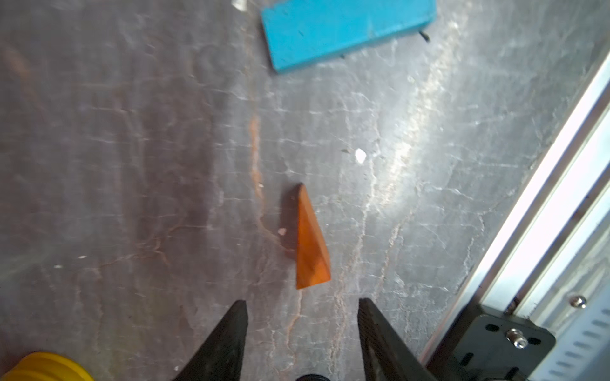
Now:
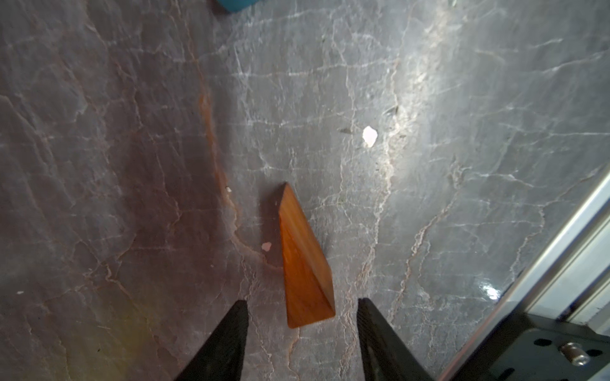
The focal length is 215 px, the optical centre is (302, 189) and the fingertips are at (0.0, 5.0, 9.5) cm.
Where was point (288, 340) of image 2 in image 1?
[289, 317]
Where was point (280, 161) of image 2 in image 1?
[299, 168]
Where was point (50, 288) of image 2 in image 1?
[108, 255]
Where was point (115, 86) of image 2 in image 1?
[198, 110]
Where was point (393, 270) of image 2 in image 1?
[375, 258]
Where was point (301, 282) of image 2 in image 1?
[311, 253]
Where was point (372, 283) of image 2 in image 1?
[360, 268]
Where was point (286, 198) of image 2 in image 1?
[302, 193]
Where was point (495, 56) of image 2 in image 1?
[439, 112]
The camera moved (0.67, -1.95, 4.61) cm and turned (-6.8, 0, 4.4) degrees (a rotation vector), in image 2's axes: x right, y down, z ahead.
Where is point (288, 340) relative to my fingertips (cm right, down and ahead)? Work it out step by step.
In image 1: (289, 317)
Lens distortion: small
Corrected for the turn = (289, 317) rotated by (6.8, 0, -4.4) degrees = (298, 285)
Parallax in y = 285 - 340 = -55 px
Pixels from centre = 285 - 189 = 96 px
Depth = (focal length × move down - pixels from centre × move ahead) / parallax = (215 × (-1.95) - 96 × 4.61) / (-55) = (-419.25 - 442.56) / (-55) = -861.81 / (-55) = 15.7 cm
Right of the camera ≈ -1.1 cm
Down from the camera ≈ 10.4 cm
Offset = (right, down, depth) - fingertips = (-1.1, 10.4, 15.7) - (0.0, 5.0, 9.5) = (-1.1, 5.4, 6.2) cm
Between the fingers? no
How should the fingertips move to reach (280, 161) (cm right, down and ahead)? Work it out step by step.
In image 1: (299, 168)
Lens distortion: small
Corrected for the turn = (299, 168) rotated by (6.8, 0, -4.4) degrees = (296, 142)
Parallax in y = 142 - 161 = -19 px
Pixels from centre = 142 - 189 = -47 px
Depth = (focal length × move down - pixels from centre × move ahead) / parallax = (215 × (-1.95) - (-47) × 4.61) / (-19) = (-419.25 - (-216.67)) / (-19) = -202.58 / (-19) = 10.7 cm
Right of the camera = (x - centre x) × depth / focal length = (280 - 302) × 10.7 / 215 = -1.1 cm
Down from the camera = (y - centre y) × depth / focal length = (161 - 189) × 10.7 / 215 = -1.4 cm
Offset = (right, down, depth) - fingertips = (-1.1, -1.4, 10.7) - (0.0, 5.0, 9.5) = (-1.1, -6.4, 1.2) cm
Between the fingers? no
